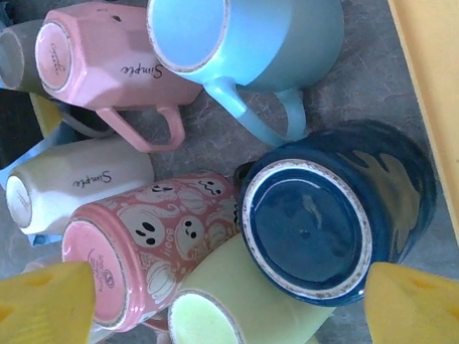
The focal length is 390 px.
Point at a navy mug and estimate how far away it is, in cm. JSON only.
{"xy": [311, 231], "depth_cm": 19.1}
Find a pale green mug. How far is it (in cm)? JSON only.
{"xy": [205, 333], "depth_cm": 21.7}
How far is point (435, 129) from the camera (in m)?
0.22
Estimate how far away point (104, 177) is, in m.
0.34
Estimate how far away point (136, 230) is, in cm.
24.3
